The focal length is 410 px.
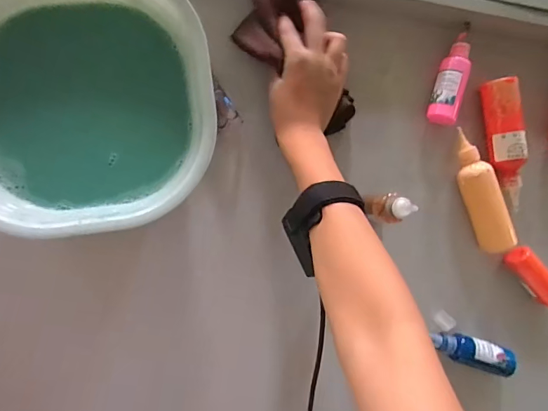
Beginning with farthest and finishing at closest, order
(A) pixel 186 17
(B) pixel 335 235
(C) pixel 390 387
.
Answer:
(A) pixel 186 17 > (B) pixel 335 235 > (C) pixel 390 387

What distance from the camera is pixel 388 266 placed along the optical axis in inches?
11.88

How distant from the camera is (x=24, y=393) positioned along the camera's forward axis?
439 millimetres

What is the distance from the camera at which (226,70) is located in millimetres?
452

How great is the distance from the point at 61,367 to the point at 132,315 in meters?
0.090

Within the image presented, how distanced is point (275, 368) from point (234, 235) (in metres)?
0.160

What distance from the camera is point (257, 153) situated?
454 mm

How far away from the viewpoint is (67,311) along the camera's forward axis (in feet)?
1.471

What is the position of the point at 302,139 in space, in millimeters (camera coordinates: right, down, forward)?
(28, -65, 399)

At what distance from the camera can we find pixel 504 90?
0.449 metres

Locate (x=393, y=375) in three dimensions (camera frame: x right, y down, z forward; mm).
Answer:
(70, 99, 237)

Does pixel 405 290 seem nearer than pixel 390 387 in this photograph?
No

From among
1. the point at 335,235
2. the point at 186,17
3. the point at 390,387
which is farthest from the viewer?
the point at 186,17

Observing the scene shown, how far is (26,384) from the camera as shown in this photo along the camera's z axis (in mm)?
440

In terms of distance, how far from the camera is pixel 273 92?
16.24 inches

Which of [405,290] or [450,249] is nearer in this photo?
[405,290]

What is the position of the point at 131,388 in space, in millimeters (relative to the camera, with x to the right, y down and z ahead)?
(-158, 205, 459)

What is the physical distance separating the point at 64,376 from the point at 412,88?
50.3 cm

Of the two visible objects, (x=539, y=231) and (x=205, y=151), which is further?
(x=539, y=231)

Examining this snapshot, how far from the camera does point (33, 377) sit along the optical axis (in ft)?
1.451

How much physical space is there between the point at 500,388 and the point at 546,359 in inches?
2.57

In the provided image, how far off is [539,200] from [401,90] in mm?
220

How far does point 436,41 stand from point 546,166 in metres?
0.203
